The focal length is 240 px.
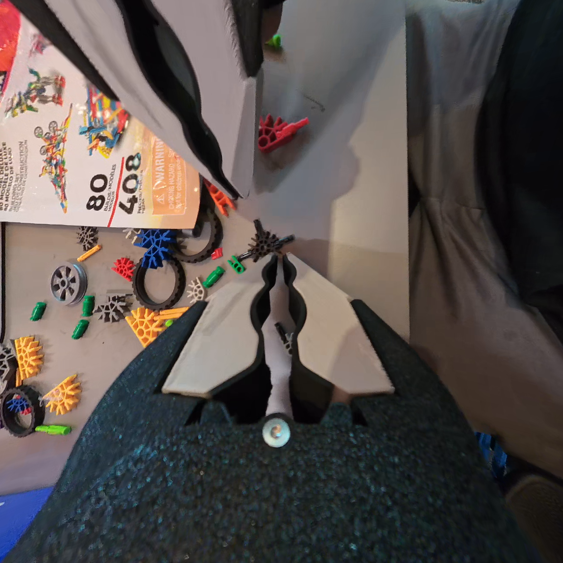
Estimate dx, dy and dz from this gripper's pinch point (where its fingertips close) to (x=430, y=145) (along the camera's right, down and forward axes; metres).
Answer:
(0.142, -0.115, 0.075)

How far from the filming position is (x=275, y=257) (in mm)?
130

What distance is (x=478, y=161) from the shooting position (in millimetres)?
207

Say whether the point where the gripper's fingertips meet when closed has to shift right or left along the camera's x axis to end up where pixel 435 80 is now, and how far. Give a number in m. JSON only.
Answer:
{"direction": "right", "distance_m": 0.147}

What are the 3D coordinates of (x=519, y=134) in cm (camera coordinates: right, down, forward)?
(16.1, -10.0, 16.0)

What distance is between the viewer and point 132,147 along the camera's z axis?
188mm

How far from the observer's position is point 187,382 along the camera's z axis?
65mm

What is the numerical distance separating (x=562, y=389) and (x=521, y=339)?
0.141 feet

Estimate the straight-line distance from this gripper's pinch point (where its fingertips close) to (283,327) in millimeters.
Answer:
46

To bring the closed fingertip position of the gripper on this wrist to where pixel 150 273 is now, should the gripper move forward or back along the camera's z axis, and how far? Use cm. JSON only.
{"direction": "forward", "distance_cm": 3.6}

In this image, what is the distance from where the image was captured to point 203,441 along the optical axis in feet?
0.16

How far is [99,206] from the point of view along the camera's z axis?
194 mm

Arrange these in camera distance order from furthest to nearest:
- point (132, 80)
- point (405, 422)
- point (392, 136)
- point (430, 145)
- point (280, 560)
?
point (430, 145)
point (392, 136)
point (132, 80)
point (405, 422)
point (280, 560)

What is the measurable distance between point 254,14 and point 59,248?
250 mm

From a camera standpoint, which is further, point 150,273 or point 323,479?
point 150,273

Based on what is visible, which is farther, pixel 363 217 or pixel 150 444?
pixel 363 217

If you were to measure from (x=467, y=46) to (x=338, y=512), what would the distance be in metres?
0.35

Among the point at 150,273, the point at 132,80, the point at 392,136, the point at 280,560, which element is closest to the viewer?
the point at 280,560

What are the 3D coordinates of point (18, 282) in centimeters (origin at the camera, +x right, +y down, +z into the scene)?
(-25.7, 0.1, 23.0)

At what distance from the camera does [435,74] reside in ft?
0.75

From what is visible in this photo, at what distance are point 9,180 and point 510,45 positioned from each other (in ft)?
1.49

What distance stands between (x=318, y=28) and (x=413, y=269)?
0.647 feet

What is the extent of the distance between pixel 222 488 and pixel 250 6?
0.12 m

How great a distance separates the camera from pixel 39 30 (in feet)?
0.27

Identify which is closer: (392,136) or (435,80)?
(392,136)

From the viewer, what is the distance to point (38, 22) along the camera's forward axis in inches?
3.12

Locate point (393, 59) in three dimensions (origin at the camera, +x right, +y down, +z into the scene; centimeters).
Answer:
(6.7, -13.4, 14.3)
